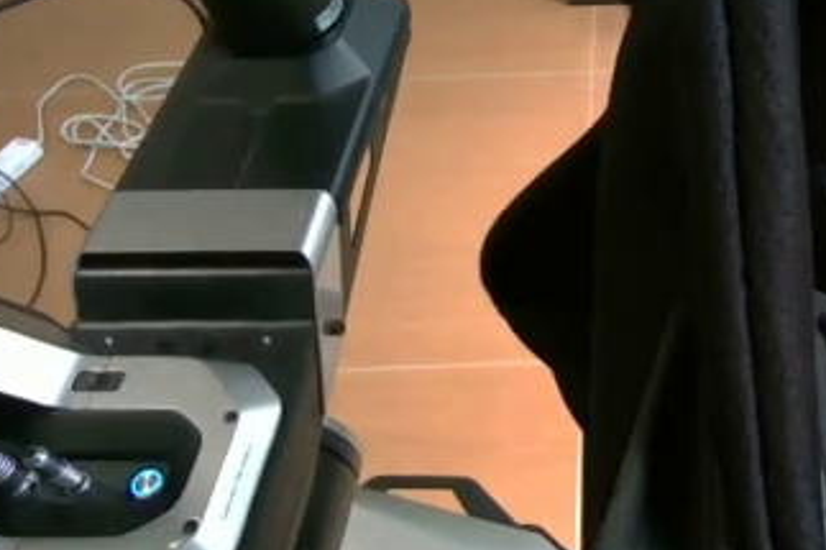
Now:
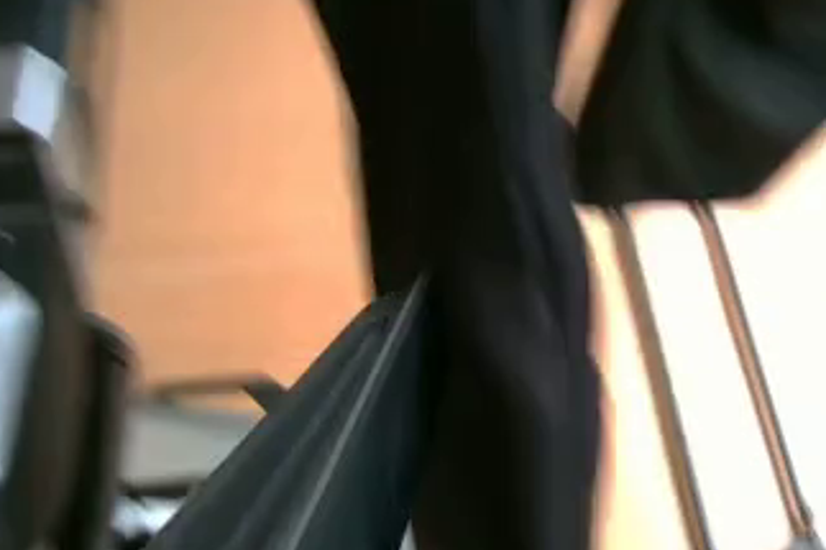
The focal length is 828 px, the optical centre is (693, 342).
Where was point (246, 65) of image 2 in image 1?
[491, 194]
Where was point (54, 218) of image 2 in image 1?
[312, 332]
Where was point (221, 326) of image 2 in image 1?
[440, 427]
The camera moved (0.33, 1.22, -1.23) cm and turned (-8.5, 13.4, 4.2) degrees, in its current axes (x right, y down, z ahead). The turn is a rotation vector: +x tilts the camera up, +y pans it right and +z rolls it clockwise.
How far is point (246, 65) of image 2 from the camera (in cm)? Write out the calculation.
Same point in image 1: (491, 194)
Lens distortion: small
With the camera's turn undone = (491, 194) rotated by (8.5, -13.4, -4.2) degrees = (239, 67)
Shift in x = 239 − 246 = -7 px, too small to triangulate
Estimated depth ≈ 148.9 cm
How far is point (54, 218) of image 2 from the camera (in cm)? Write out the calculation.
Same point in image 1: (312, 332)
Lens distortion: too large to triangulate
Estimated depth ≈ 41.8 cm
